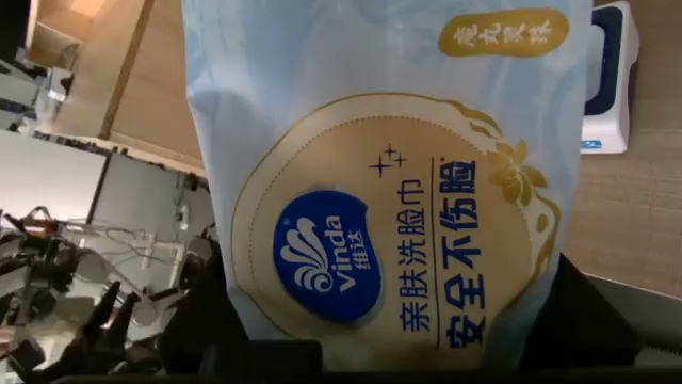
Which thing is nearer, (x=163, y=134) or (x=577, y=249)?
(x=577, y=249)

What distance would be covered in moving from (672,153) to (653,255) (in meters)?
0.089

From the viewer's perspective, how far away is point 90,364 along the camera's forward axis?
0.465 metres

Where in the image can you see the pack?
(394, 192)

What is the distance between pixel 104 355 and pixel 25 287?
94.1 centimetres

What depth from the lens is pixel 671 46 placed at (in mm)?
312

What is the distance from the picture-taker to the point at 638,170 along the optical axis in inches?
11.99

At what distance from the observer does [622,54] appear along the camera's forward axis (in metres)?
0.301

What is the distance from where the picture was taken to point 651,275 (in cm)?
28.2

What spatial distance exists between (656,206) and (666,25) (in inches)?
6.76

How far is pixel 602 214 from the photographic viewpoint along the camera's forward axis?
0.315 m

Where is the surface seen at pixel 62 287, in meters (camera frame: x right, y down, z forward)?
(-0.965, 0.327, 1.200)

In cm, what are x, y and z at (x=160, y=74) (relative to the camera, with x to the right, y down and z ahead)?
(-37.7, -25.1, 72.6)

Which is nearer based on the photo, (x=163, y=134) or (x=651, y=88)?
(x=651, y=88)

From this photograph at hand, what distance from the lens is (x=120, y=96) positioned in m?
0.687

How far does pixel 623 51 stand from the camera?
0.301 meters

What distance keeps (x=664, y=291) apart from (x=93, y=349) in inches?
25.60
